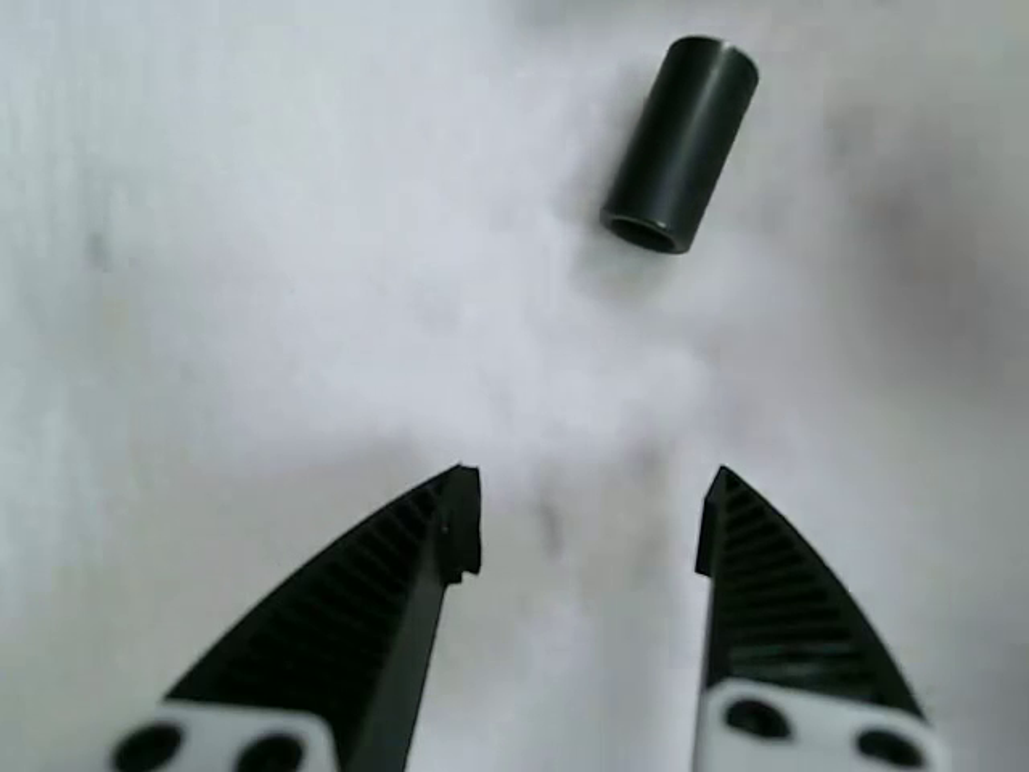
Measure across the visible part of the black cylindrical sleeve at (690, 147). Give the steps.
Actual span ≈ 1.7 cm
Edges: (637, 125), (724, 162)
Span in the image = √((724 - 637)² + (162 - 125)²) = 95 px
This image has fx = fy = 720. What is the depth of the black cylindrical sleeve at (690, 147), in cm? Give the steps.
Distance from the camera = focal length × actual span / span in the image = 720 × 1.7 / 95 = 12.9 cm
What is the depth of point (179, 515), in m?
0.153
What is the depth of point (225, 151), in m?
0.161
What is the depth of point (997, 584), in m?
0.127
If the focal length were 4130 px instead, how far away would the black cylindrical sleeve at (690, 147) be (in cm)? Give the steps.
Distance from the camera = focal length × actual span / span in the image = 4130 × 1.7 / 95 = 73.9 cm
